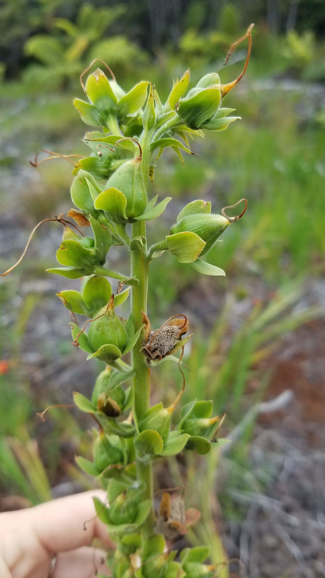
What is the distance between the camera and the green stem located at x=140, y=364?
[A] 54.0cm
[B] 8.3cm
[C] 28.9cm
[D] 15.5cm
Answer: D
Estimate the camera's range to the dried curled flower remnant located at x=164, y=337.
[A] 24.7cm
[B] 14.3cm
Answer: B
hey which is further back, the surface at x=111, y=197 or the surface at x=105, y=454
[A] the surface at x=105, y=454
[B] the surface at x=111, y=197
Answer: A
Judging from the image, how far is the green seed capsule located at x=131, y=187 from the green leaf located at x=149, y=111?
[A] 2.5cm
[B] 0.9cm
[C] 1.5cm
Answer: A
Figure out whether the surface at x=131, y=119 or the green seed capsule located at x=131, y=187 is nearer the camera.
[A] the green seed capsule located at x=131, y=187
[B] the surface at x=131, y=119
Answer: A
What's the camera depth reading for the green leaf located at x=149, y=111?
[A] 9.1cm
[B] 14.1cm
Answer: B
